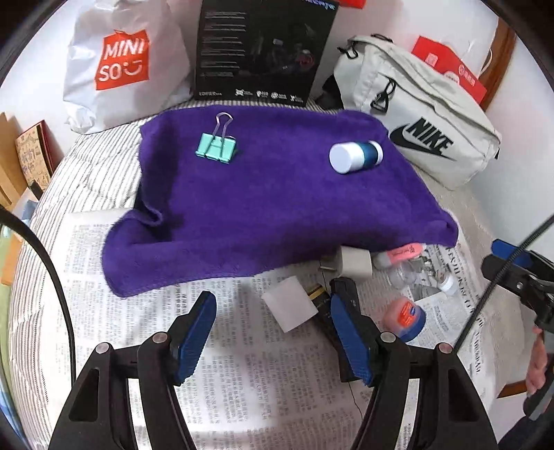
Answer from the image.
How do the spot at <302, 179> and the spot at <223, 206> compare, which is closer to the camera?
the spot at <223, 206>
What's the range from the camera to the spot at <250, 154>? Roughly is fine. Spell it out.
two hundred thirty-four millimetres
Which of these two is further from the camera: the spot at <133, 119>, the spot at <383, 270>?
the spot at <133, 119>
